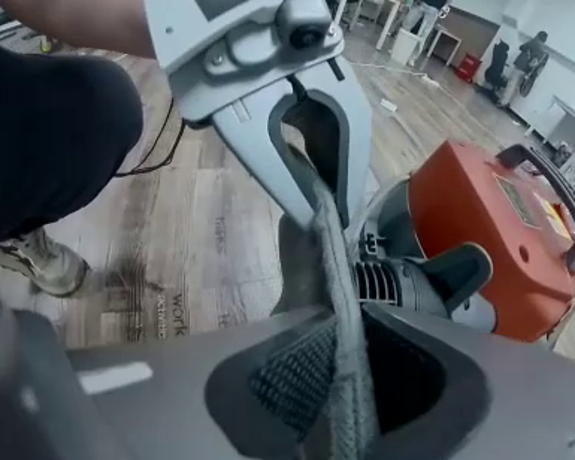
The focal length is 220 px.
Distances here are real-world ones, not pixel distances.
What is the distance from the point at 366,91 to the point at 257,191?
3.684 ft

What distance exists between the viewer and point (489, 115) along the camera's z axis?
1756mm

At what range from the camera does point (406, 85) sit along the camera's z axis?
5.036 feet

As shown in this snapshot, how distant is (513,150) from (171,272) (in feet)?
2.11

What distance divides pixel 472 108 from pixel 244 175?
2.67 metres

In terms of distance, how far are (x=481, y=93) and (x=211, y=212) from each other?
458.1 centimetres

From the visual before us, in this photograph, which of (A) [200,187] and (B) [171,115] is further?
(B) [171,115]

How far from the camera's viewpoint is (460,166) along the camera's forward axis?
0.15 metres

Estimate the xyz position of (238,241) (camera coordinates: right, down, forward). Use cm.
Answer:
(-12.1, 2.8, 57.4)

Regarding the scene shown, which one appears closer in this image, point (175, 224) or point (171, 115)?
point (175, 224)

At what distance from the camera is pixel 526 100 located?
2031 mm

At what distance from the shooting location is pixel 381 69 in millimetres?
1646

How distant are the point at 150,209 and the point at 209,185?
0.17m

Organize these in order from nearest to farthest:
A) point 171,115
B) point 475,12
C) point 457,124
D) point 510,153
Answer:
point 510,153 → point 171,115 → point 457,124 → point 475,12

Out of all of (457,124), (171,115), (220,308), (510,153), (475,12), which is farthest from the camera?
(475,12)

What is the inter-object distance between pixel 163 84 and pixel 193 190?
0.70 metres

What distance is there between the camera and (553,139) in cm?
177.6

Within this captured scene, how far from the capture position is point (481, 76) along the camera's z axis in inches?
99.09

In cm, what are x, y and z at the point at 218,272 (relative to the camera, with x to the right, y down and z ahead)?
(-15.6, 9.6, 52.7)

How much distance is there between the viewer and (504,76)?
2098 mm

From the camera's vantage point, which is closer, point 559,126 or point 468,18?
point 559,126

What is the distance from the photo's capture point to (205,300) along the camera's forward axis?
491mm

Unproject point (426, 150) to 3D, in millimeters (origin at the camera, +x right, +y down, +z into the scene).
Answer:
(703, -410, 957)
